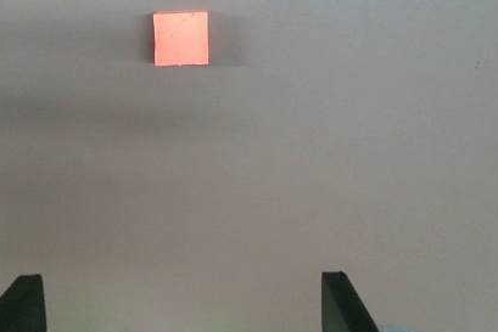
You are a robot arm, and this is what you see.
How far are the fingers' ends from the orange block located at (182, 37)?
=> 39.7 cm
